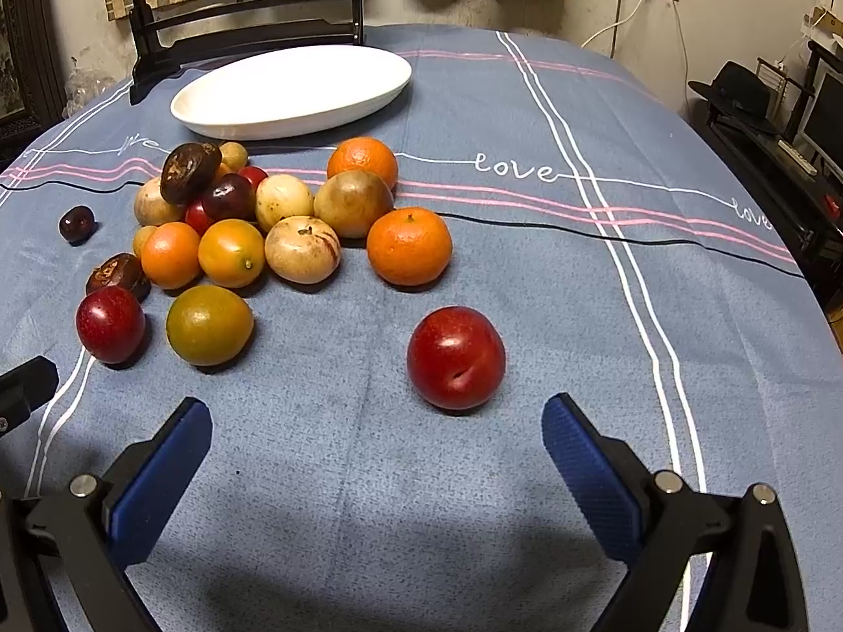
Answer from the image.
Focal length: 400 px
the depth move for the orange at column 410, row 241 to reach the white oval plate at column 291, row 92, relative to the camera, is farther
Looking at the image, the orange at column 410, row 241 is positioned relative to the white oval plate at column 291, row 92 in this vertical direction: down.
